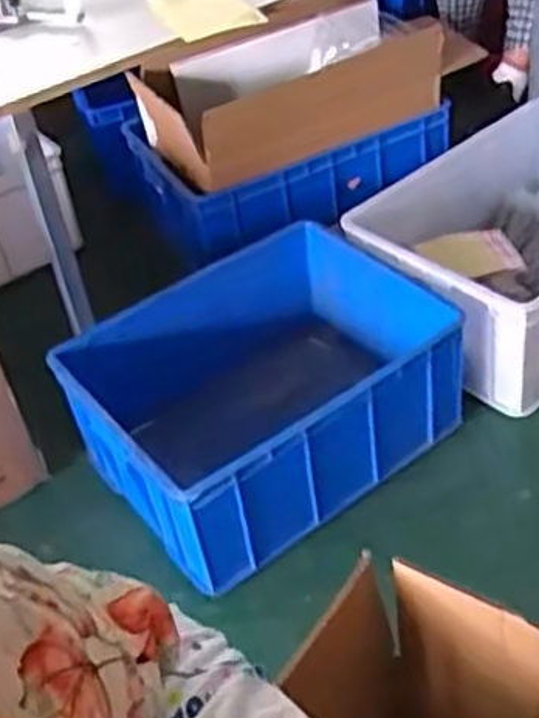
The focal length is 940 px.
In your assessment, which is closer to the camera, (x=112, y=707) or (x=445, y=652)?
(x=112, y=707)

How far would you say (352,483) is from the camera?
1459mm

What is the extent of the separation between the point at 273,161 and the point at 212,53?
255 mm

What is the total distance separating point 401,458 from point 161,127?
2.589ft

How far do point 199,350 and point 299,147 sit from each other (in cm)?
44.2

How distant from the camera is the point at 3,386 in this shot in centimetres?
142.1

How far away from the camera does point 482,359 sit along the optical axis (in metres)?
1.513

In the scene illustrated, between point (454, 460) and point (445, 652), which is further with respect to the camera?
point (454, 460)

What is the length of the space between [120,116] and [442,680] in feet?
5.395

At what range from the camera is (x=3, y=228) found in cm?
191.2

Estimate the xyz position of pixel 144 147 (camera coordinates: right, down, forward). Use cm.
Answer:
(-25.9, -44.2, 194.9)

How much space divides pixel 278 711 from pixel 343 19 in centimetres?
168.8

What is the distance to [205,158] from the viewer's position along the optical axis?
1.707 meters

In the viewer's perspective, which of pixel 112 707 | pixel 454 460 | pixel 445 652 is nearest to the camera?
pixel 112 707

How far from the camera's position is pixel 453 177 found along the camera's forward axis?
1.824m

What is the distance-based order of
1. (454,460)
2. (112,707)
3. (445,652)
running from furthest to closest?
(454,460), (445,652), (112,707)

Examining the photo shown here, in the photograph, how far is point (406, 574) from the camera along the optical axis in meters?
0.823

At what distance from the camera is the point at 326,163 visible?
6.093ft

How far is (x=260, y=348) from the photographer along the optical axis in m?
1.746

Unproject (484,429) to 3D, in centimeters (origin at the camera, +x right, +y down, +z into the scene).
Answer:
(35.7, 11.6, 155.9)

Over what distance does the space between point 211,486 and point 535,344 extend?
0.552 metres

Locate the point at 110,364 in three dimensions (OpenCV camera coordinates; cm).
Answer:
(-27.8, 0.7, 166.6)
